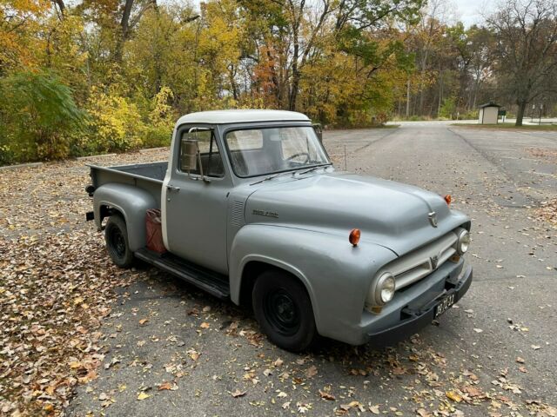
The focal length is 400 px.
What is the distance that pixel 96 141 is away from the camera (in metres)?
16.7

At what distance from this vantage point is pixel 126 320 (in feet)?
13.6

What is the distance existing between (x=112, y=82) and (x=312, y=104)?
757 inches

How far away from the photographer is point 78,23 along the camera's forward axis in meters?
16.5

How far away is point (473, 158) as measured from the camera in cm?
1580

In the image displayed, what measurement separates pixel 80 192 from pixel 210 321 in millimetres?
7835

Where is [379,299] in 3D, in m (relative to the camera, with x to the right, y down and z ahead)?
(0.71, 0.63, 2.76)

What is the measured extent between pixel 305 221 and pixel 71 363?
2354 mm

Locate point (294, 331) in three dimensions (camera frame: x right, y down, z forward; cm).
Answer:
(14, 105, 336)

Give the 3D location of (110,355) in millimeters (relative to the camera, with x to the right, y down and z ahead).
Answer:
(-1500, 1314, 3527)

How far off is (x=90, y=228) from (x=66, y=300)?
3.08m

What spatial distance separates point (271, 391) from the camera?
302 centimetres

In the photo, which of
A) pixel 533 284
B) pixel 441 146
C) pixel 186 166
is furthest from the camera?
pixel 441 146

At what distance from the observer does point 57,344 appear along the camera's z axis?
12.2ft

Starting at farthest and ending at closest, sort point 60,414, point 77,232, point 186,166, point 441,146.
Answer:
point 441,146
point 77,232
point 186,166
point 60,414

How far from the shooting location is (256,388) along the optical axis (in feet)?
10.0

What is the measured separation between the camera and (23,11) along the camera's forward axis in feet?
46.3

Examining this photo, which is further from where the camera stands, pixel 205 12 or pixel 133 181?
pixel 205 12

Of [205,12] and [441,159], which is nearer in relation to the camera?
[441,159]

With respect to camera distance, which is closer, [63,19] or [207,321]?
[207,321]

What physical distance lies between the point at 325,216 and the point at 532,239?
4.97 m

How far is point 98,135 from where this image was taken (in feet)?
54.7

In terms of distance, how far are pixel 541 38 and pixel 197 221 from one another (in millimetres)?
44741
